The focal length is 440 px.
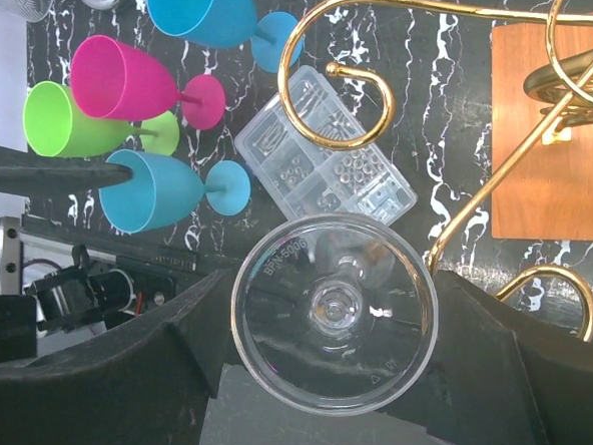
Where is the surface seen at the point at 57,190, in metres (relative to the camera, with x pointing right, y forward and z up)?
(-0.132, 0.255, 0.018)

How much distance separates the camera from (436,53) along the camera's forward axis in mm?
458

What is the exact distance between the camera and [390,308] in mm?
148

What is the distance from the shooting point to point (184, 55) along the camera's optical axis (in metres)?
0.622

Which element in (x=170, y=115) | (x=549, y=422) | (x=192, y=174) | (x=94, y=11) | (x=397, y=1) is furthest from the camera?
(x=94, y=11)

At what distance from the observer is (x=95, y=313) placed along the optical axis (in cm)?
61.7

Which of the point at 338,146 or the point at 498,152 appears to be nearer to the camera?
the point at 338,146

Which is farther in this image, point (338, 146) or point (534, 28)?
point (534, 28)

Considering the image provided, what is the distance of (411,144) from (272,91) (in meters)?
0.194

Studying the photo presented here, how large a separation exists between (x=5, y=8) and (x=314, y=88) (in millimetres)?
367

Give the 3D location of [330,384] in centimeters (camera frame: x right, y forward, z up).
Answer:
(1.1, 14.3, -5.3)

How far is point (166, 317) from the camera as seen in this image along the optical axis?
10.1 centimetres

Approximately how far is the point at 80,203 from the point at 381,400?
0.734 m

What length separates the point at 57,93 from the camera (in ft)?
1.707

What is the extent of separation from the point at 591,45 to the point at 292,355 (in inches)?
16.13

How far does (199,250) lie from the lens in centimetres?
64.3

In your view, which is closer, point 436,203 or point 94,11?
point 436,203

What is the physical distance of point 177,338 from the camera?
9.9 cm

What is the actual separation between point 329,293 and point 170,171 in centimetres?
35.7

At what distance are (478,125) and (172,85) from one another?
350 mm

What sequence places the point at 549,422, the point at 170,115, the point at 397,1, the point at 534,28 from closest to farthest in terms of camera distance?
the point at 549,422 < the point at 397,1 < the point at 534,28 < the point at 170,115

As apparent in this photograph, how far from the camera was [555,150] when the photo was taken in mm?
394

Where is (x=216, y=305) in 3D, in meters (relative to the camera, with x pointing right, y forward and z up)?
(-0.023, 0.129, -0.024)
